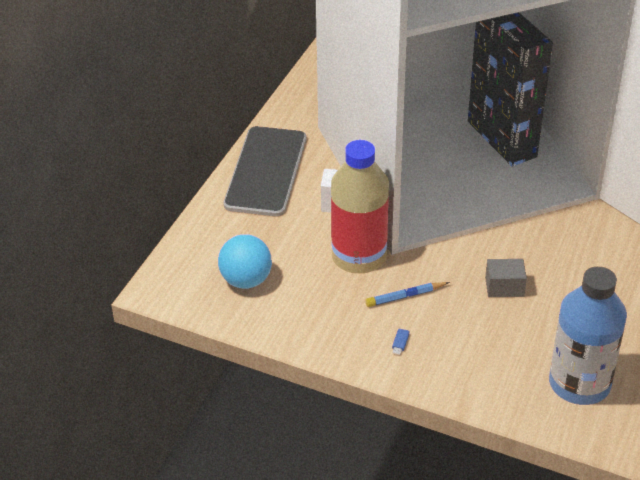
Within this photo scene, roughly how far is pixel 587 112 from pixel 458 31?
0.662 feet

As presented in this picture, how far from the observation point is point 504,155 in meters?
1.506

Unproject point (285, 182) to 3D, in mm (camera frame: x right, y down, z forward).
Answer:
(-39, -66, 1485)

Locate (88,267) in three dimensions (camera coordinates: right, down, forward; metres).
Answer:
(-0.317, 0.038, 1.784)

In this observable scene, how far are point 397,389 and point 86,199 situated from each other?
0.625 metres

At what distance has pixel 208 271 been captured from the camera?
4.579 feet

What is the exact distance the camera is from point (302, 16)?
226.3cm

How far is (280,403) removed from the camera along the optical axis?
2333mm

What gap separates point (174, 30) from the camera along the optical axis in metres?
1.825

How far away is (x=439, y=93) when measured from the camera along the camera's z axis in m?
1.600

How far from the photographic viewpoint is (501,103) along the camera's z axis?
1.471 m

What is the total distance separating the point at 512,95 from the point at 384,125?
196 millimetres

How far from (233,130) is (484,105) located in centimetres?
69.6

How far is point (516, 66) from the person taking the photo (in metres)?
1.414

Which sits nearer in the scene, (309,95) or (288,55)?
(309,95)

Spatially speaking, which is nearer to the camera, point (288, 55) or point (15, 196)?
point (15, 196)

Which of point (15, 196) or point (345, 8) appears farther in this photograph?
point (15, 196)
